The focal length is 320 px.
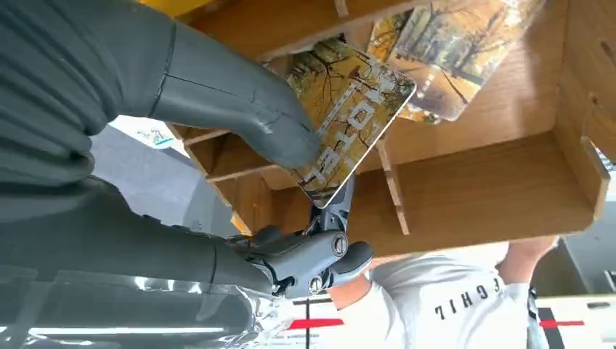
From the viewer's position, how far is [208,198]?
4.395 ft

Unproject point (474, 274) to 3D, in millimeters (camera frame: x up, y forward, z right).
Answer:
(-246, 785, 418)

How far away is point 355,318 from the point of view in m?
0.663

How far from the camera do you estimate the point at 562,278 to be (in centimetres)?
213.0

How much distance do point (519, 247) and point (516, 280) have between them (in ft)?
0.296

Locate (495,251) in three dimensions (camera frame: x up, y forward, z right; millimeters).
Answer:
(-197, 824, 495)

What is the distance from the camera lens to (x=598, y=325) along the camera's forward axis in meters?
2.132

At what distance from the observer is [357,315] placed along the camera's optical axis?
66.2 cm

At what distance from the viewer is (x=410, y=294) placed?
2.473ft

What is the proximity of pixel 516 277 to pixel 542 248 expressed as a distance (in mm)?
116

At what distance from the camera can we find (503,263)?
2.851 ft

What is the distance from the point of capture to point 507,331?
76.4cm
